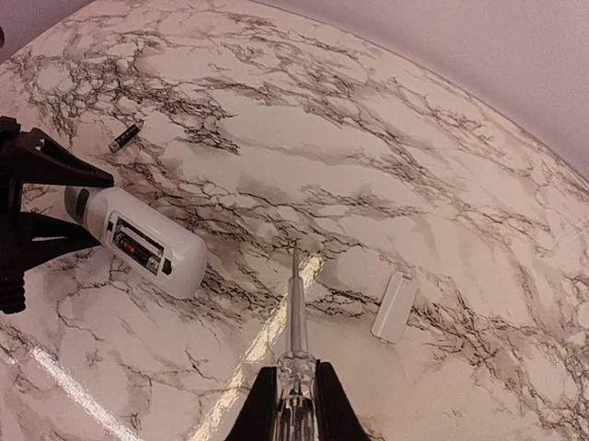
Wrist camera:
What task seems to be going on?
The robot seems to be changing the batteries in a handheld device.
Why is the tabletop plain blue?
It isn't; it's white with dark marble veins.
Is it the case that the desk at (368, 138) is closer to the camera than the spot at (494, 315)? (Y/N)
N
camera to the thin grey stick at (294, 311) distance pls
approx. 109 mm
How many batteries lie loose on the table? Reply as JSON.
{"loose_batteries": 1}
